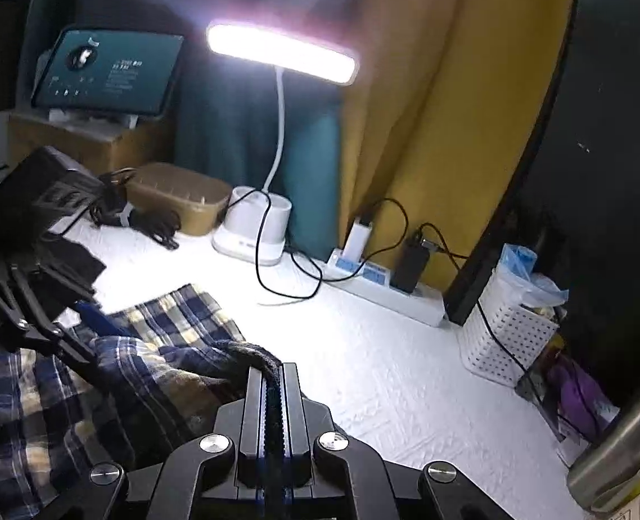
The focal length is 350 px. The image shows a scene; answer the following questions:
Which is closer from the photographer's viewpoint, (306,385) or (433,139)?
(306,385)

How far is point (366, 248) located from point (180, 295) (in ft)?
0.96

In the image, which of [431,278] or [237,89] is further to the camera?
[431,278]

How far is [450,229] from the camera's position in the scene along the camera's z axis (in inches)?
18.58

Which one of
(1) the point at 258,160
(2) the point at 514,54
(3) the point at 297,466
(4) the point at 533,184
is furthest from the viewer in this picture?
(1) the point at 258,160

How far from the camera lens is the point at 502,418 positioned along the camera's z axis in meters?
0.36

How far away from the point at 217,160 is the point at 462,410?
20.14 inches

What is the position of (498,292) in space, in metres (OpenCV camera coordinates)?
(0.232, 0.036, 0.405)

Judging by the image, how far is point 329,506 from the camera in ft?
0.20

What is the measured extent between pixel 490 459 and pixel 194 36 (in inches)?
27.96

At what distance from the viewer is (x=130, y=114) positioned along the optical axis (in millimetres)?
439

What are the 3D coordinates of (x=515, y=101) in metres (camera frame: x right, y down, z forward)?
(0.246, -0.196, 0.345)

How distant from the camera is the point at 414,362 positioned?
1.339 feet

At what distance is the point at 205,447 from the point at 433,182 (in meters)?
0.45

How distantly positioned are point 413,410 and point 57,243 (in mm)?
460

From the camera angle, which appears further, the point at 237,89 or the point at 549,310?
the point at 237,89

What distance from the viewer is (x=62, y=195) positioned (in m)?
0.17

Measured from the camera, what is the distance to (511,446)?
322mm

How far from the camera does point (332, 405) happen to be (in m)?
0.32

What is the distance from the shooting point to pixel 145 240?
443 millimetres

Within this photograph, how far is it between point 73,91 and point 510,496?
0.81 meters

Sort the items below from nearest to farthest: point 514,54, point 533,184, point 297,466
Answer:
point 297,466 → point 514,54 → point 533,184

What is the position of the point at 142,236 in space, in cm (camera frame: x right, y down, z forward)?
(-25.2, -3.7, 44.8)
